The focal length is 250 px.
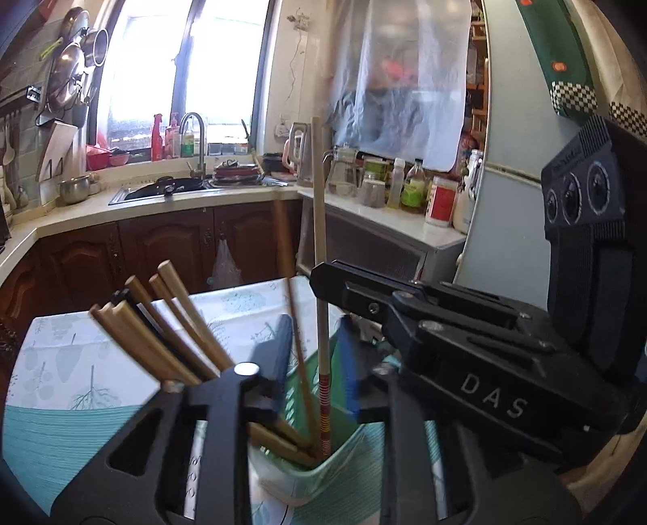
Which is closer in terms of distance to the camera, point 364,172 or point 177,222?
point 177,222

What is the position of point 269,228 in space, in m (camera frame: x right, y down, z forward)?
(-0.200, -0.103, 0.985)

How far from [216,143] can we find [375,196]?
3.311 feet

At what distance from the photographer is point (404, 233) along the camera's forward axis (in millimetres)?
611

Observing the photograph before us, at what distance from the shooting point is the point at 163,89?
0.99 m

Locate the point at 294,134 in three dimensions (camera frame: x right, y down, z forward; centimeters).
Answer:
(-10.6, -52.2, 99.4)

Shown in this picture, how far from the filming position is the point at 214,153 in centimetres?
126.6

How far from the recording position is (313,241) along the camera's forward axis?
0.97 metres

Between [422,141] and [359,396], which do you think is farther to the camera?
[422,141]

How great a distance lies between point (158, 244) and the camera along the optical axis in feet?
2.41

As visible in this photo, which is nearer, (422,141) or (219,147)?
(422,141)

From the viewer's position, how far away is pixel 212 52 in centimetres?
104.7

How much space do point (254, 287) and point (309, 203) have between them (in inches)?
21.54

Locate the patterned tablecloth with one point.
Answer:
(61, 364)

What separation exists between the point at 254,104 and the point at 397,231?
1291mm

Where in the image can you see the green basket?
[344, 452]

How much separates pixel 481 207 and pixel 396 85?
2.510ft

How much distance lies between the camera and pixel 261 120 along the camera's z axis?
133.3 cm

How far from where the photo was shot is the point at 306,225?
0.99m
